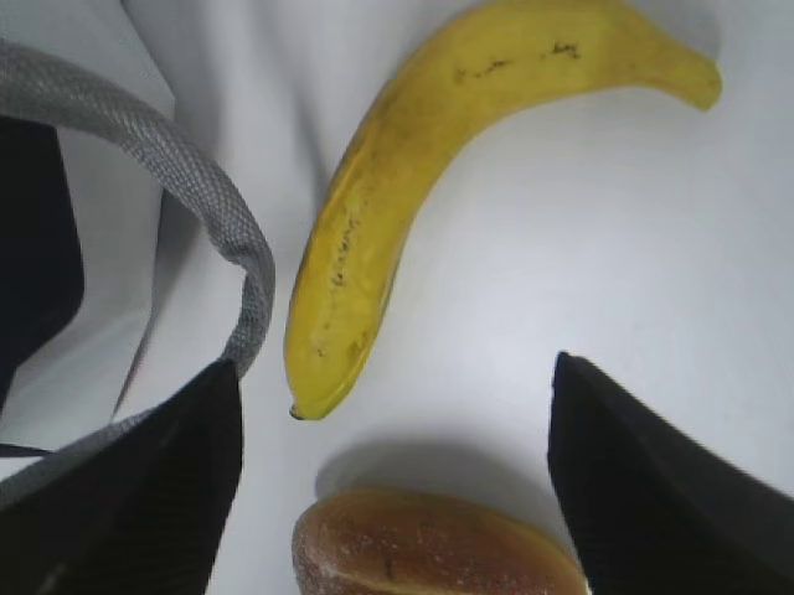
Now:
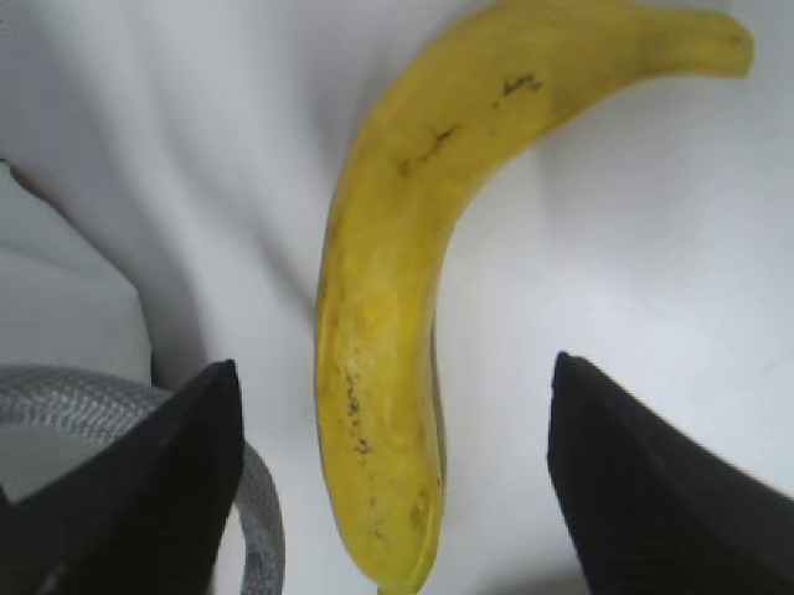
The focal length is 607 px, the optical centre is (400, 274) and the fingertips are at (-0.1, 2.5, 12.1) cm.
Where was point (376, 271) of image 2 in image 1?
[404, 148]
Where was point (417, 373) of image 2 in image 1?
[400, 239]
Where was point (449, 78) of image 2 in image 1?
[518, 23]
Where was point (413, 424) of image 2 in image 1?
[381, 277]
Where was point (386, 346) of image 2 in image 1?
[388, 208]
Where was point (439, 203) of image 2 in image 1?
[473, 115]
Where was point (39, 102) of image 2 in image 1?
out of view
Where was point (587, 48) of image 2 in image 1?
[619, 44]
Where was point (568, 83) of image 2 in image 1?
[597, 64]
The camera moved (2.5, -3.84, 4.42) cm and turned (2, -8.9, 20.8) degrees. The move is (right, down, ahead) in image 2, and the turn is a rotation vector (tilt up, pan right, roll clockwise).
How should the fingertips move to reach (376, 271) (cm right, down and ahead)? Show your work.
Same point in image 1: (404, 148)
Lens distortion: small
Without the rotation = (404, 148) rotated by (-2, 8.9, -20.8) degrees = (455, 159)
Disparity in y = 159 - 271 = -112 px
Pixels from centre = 159 - 274 = -115 px
Depth = (focal length * move down - pixels from centre * move ahead) / disparity = (607 * (-3.84) - (-115) * 4.42) / (-112) = (-2330.88 - (-508.3)) / (-112) = -1822.58 / (-112) = 16.3 cm
Right of the camera = (x - centre x) * depth / focal length = (376 - 400) * 16.3 / 607 = -0.6 cm
Down from the camera = (y - centre y) * depth / focal length = (271 - 274) * 16.3 / 607 = -0.1 cm
Offset = (right, down, depth) - fingertips = (-0.6, -0.1, 16.3) - (-0.1, 2.5, 12.1) = (-0.5, -2.6, 4.2) cm
Between the fingers? no
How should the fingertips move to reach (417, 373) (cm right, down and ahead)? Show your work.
Same point in image 1: (400, 239)
Lens distortion: small
Without the rotation = (400, 239) rotated by (-2, 8.9, -20.8) degrees = (484, 245)
Disparity in y = 245 - 373 = -128 px
Pixels from centre = 245 - 274 = -29 px
Depth = (focal length * move down - pixels from centre * move ahead) / disparity = (607 * (-3.84) - (-29) * 4.42) / (-128) = (-2330.88 - (-128.18)) / (-128) = -2202.7 / (-128) = 17.2 cm
Right of the camera = (x - centre x) * depth / focal length = (417 - 400) * 17.2 / 607 = 0.5 cm
Down from the camera = (y - centre y) * depth / focal length = (373 - 274) * 17.2 / 607 = 2.8 cm
Offset = (right, down, depth) - fingertips = (0.5, 2.8, 17.2) - (-0.1, 2.5, 12.1) = (0.6, 0.3, 5.1) cm
Between the fingers? no
